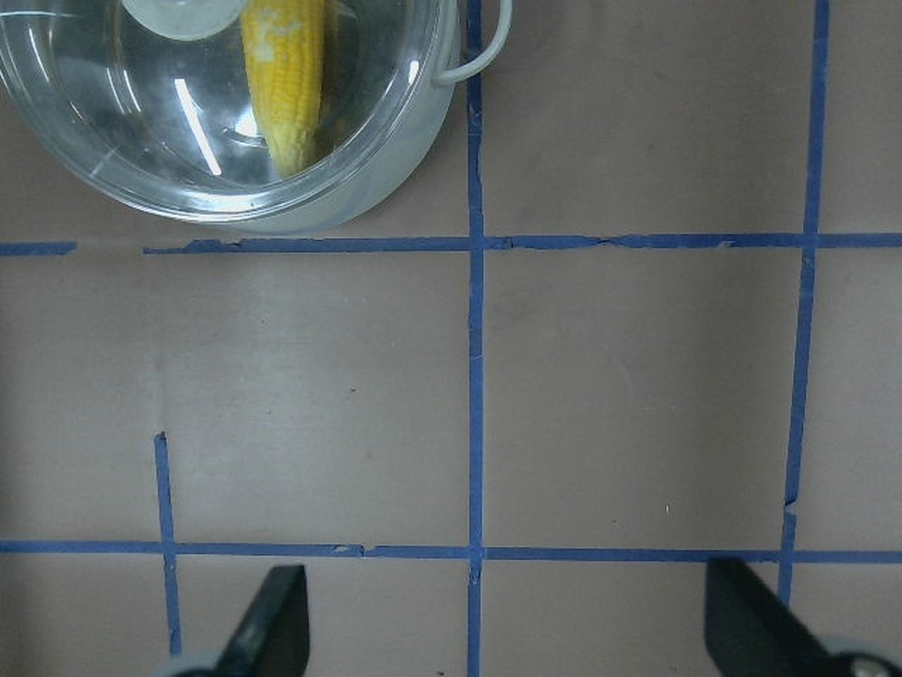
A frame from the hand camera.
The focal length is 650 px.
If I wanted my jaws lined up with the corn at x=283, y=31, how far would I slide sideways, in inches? left by 4.3 in
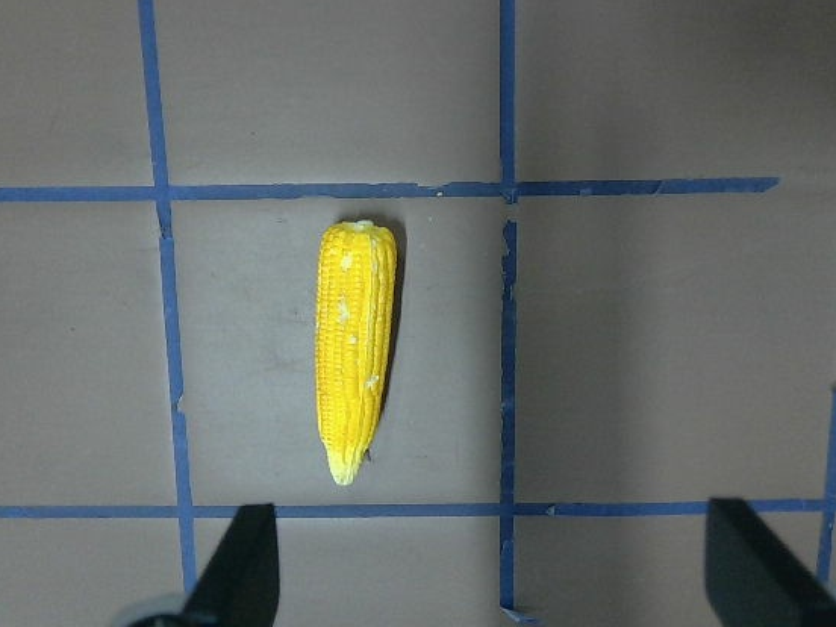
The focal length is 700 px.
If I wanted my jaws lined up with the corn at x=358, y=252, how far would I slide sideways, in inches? left by 2.4 in
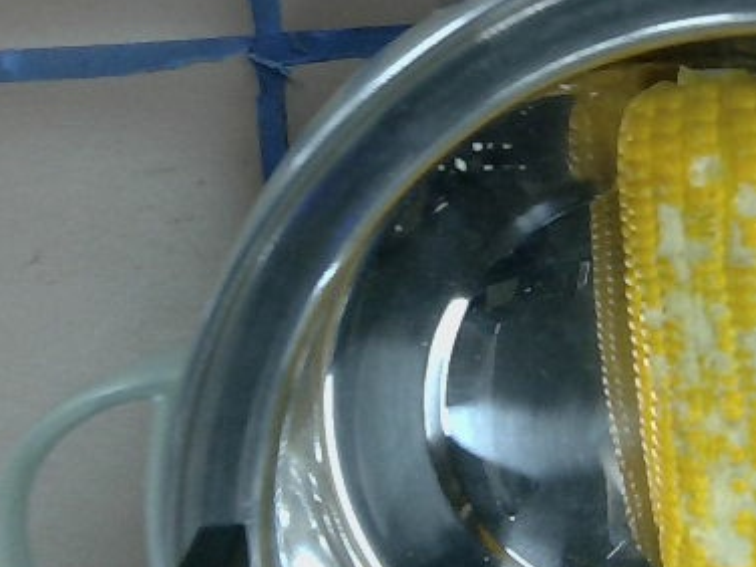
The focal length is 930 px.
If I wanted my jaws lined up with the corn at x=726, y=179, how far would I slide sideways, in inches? right by 2.0 in
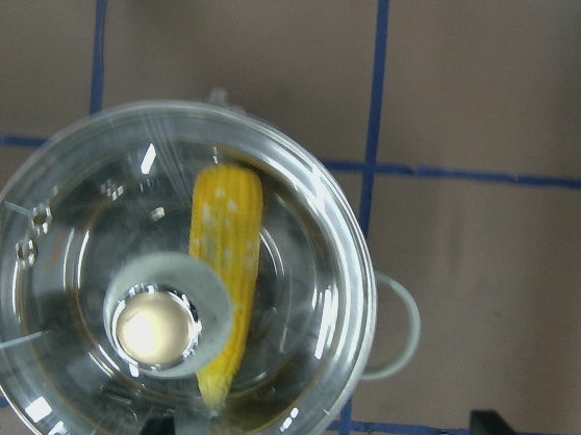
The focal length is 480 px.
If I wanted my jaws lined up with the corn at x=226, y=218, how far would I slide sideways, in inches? left by 2.0 in
